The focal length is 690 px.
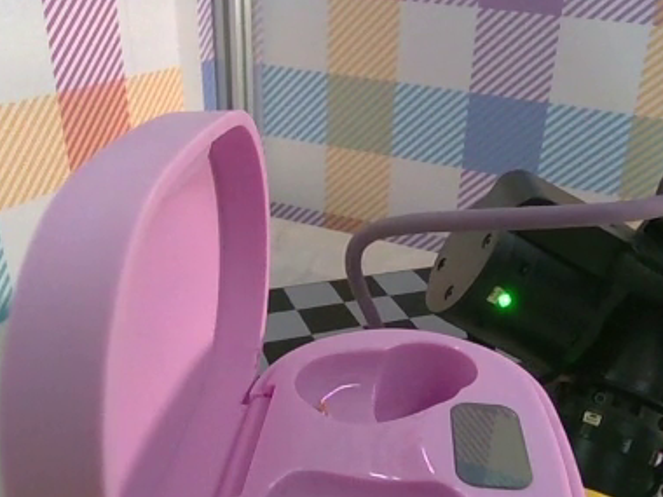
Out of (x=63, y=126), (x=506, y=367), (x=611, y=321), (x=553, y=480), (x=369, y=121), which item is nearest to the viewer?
(x=553, y=480)

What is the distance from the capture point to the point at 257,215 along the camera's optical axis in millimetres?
98

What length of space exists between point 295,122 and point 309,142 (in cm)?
2.9

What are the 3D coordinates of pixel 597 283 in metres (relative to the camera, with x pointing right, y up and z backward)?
(0.107, -0.014, -0.267)

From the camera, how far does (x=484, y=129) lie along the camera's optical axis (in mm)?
760

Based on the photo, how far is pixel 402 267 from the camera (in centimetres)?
71.5

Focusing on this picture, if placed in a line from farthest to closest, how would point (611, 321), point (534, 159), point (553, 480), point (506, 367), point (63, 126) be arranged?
point (534, 159) > point (63, 126) > point (611, 321) > point (506, 367) > point (553, 480)

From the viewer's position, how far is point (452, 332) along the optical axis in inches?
20.21

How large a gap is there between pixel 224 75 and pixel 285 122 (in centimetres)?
9.2

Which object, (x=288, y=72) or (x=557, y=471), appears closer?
(x=557, y=471)

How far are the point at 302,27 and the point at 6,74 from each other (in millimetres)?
342

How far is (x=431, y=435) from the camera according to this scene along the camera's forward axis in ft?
0.253

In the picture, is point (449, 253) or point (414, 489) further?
point (449, 253)

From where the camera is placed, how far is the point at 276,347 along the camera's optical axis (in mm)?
493

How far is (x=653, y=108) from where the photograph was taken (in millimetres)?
670

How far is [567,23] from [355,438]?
0.696 metres

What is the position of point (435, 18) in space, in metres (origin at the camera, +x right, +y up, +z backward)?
(0.114, 0.249, -0.744)

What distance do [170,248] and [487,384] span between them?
0.044 meters

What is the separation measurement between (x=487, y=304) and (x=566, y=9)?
1.708ft

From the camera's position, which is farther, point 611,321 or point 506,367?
point 611,321

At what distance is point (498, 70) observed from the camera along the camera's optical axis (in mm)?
731

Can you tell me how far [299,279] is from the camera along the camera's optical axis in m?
0.686

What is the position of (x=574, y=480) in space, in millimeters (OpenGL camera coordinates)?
(27, -25, -72)
